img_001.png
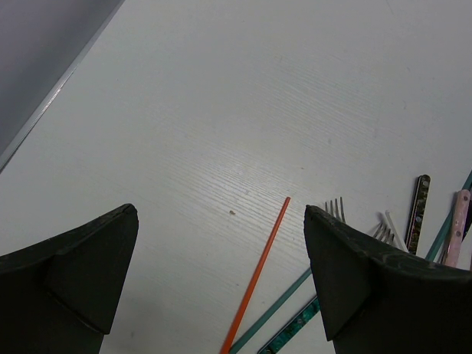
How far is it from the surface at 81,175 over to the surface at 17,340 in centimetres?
About 29.8 centimetres, straight-line.

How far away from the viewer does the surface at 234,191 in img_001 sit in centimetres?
I'd estimate 35.1 centimetres.

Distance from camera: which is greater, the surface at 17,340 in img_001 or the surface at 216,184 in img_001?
The surface at 216,184 in img_001 lies farther out.

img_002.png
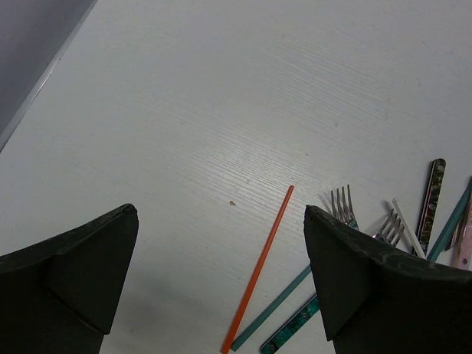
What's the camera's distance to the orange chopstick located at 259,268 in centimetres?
The depth is 31.7 centimetres.

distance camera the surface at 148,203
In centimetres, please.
Around 32.2 centimetres.

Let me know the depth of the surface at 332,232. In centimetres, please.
10.8 centimetres from the camera.

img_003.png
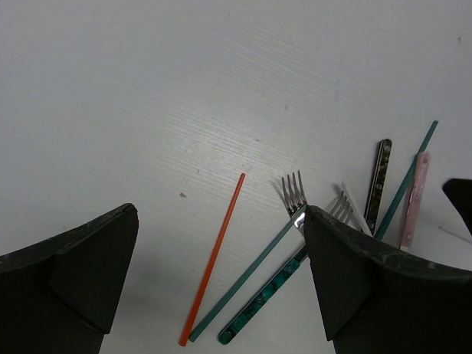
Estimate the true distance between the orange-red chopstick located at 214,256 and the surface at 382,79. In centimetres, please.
Somewhere around 28.8 centimetres.

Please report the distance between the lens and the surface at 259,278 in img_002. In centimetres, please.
Its depth is about 31.7 centimetres.

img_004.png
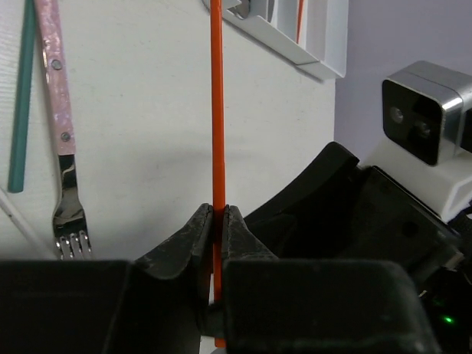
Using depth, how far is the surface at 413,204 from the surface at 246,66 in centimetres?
About 29.1 centimetres.

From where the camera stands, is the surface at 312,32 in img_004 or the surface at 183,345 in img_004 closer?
Pretty sure it's the surface at 183,345 in img_004.

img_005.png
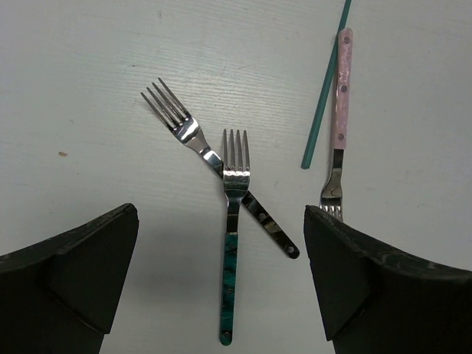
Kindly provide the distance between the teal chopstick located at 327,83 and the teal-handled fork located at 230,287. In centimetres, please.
Looks like 22.0 centimetres.

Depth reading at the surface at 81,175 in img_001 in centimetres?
33.7 centimetres from the camera.

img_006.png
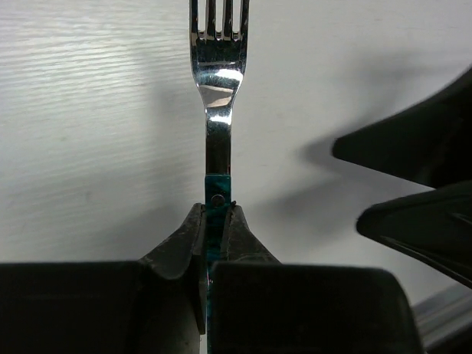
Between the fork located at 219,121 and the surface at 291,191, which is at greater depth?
The surface at 291,191, I'd say.

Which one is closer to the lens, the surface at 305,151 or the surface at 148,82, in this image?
Closer: the surface at 148,82

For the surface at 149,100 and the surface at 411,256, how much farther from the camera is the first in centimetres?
Depth difference is 5.6 centimetres.

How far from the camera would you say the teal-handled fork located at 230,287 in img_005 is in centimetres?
29.1 centimetres or so.

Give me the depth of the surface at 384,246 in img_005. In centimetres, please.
Approximately 9.1 centimetres.

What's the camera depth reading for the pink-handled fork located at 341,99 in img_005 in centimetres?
Around 29.2 centimetres.

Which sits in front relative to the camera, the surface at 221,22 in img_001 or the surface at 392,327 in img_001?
The surface at 392,327 in img_001 sits closer.

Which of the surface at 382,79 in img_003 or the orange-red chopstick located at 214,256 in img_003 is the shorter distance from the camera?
It looks like the orange-red chopstick located at 214,256 in img_003 is nearer.

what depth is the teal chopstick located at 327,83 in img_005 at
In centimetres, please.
The depth is 29.7 centimetres.

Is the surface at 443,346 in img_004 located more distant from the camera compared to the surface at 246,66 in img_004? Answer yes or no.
no

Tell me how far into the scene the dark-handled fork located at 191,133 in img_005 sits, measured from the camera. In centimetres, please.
Somewhere near 28.1 centimetres.

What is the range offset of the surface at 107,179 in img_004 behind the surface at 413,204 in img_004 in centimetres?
Depth difference is 9.0 centimetres.

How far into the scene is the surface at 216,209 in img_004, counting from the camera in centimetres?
It's about 13.6 centimetres away.

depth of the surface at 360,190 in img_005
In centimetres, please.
Estimated at 31.4 centimetres.

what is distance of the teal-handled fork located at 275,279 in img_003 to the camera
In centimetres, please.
Looks like 31.7 centimetres.

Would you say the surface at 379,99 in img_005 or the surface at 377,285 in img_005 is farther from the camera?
My answer is the surface at 379,99 in img_005.

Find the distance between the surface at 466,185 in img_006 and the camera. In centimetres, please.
It's about 11.9 centimetres away.

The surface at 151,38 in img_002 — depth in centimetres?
Its depth is about 35.4 centimetres.

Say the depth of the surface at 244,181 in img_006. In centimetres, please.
I'd say 22.7 centimetres.

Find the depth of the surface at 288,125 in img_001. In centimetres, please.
Approximately 37.7 centimetres.

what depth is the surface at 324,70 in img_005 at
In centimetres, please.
Roughly 29.9 centimetres.

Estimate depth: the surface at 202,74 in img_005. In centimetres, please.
About 27.9 centimetres from the camera.

